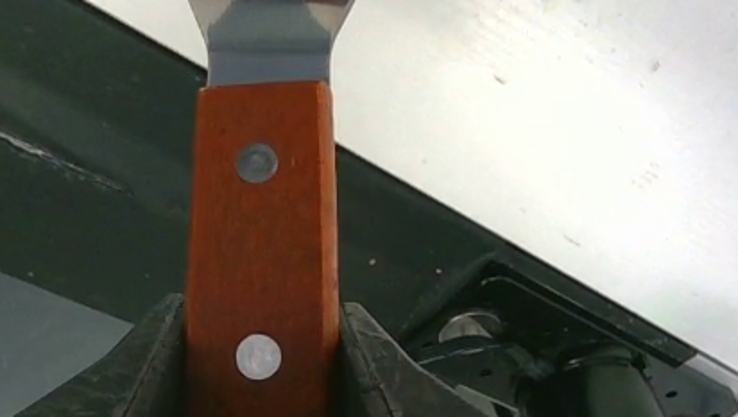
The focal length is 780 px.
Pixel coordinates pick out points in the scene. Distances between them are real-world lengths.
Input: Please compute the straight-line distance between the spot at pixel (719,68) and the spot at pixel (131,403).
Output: Roughly 11.1in
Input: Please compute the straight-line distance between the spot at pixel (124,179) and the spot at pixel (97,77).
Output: Roughly 1.8in
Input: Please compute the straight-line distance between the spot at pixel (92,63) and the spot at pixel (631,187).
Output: Roughly 8.9in
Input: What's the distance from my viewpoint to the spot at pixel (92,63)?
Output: Roughly 10.5in
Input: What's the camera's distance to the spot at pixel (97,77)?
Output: Roughly 10.6in
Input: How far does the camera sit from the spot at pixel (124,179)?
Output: Roughly 11.8in
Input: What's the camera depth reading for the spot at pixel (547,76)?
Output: Roughly 11.8in
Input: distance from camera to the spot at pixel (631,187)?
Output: Roughly 13.5in
